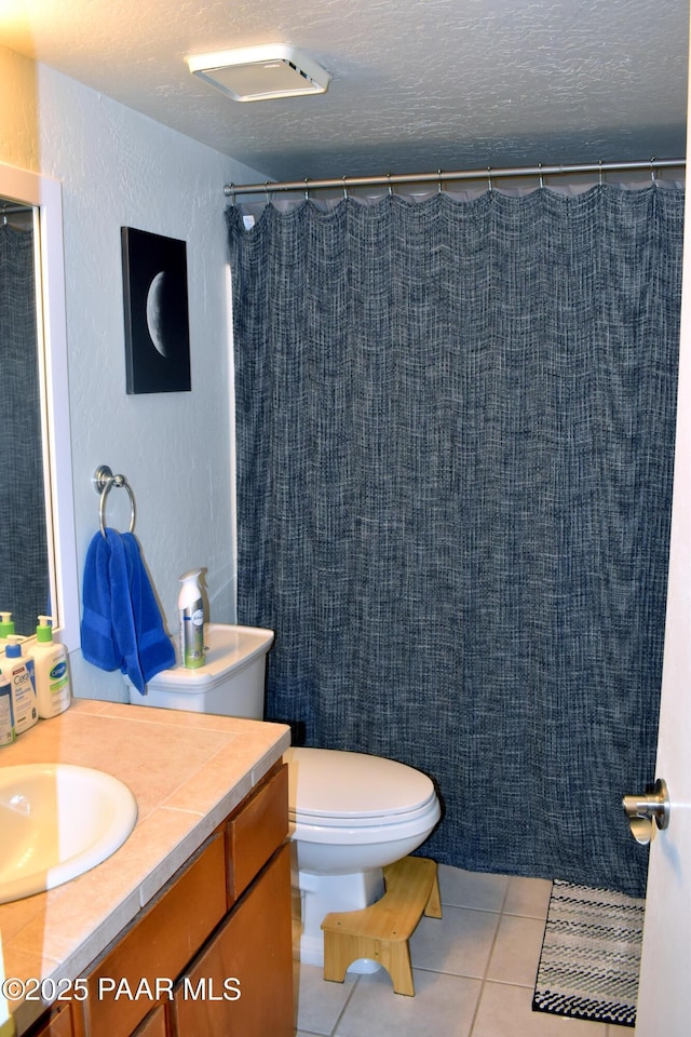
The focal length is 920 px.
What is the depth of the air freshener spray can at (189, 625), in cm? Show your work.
Endpoints: (189, 571), (194, 669)
Real size: about 23.9 cm
Size in the image = sqrt((194 - 189)^2 + (669 - 571)^2) = 98 px
Distance from the camera = focal length * real size / size in the image = 920 * 23.9 / 98 = 224.4 cm
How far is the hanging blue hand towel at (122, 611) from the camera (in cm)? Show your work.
Endpoints: (91, 540), (144, 695)
Real size: about 36.9 cm
Size in the image = sqrt((144 - 91)^2 + (695 - 540)^2) = 164 px
Distance from the camera = focal length * real size / size in the image = 920 * 36.9 / 164 = 207.0 cm
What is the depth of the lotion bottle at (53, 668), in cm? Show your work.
Endpoints: (43, 616), (56, 717)
Real size: about 20.1 cm
Size in the image = sqrt((56 - 43)^2 + (717 - 616)^2) = 102 px
Distance from the camera = focal length * real size / size in the image = 920 * 20.1 / 102 = 181.3 cm
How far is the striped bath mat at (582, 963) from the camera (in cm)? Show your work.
Endpoints: (606, 889), (583, 1020)
Real size: about 34.0 cm
Size in the image = sqrt((606 - 583)^2 + (1020 - 889)^2) = 133 px
Distance from the camera = focal length * real size / size in the image = 920 * 34.0 / 133 = 235.2 cm
